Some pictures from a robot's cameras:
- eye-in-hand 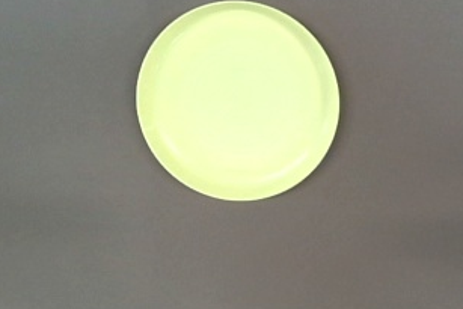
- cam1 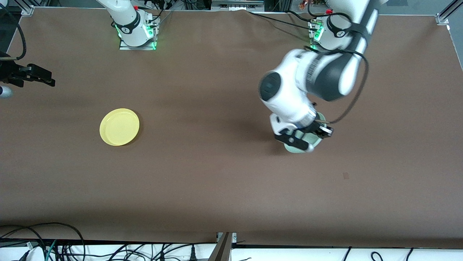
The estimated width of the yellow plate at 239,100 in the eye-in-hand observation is 187 mm.
